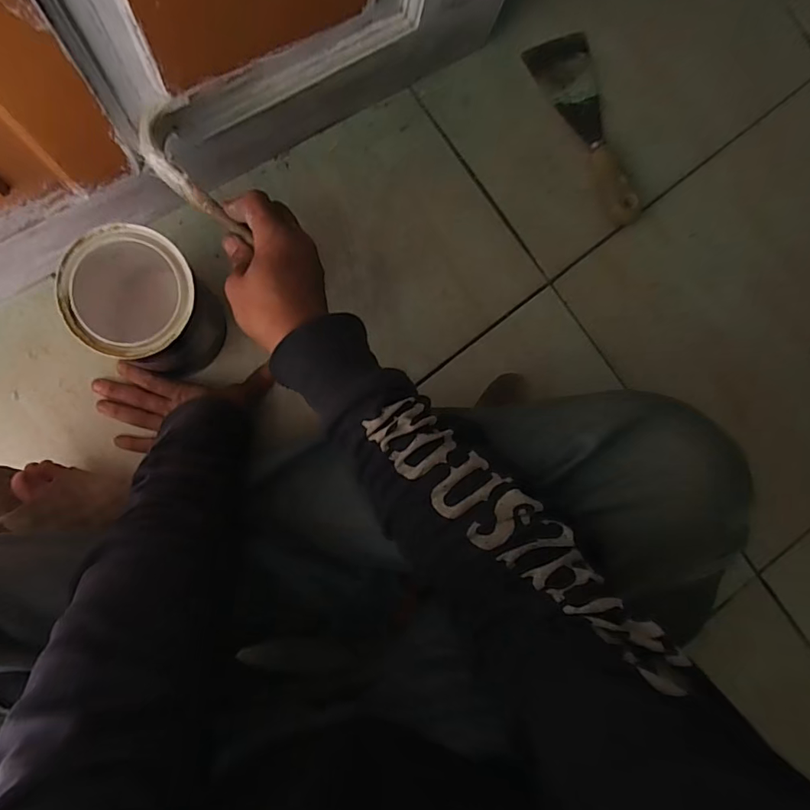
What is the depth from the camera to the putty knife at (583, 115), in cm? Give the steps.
Edge pixels: (550, 39), (625, 225)
Physical span across the view ≈ 20.7 cm
Span in the image = √((625 − 550)² + (225 − 39)²) = 201 px
Focal length ≈ 510 px
Distance from the camera = focal length × physical span ÷ span in the image = 510 × 20.7 ÷ 201 = 52.5 cm
